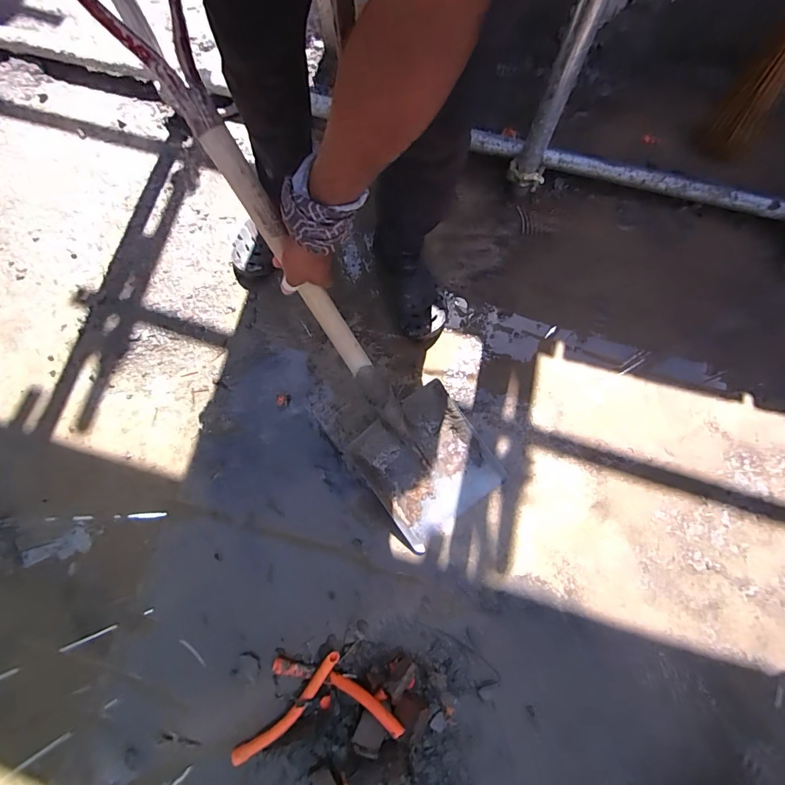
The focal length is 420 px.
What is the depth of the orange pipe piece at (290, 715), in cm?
75.9
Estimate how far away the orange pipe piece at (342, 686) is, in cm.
76.7
